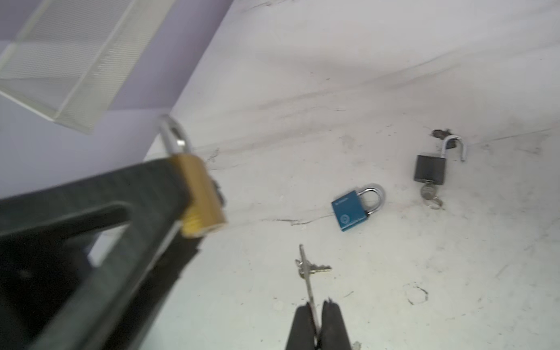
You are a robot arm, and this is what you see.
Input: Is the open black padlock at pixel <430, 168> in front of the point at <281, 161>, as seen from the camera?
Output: yes
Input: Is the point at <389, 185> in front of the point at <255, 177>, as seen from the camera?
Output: yes
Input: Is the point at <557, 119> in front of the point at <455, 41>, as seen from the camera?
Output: yes
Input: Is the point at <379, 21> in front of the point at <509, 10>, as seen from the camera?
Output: no
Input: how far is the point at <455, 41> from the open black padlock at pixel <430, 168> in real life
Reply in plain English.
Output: Estimated: 17.8cm.
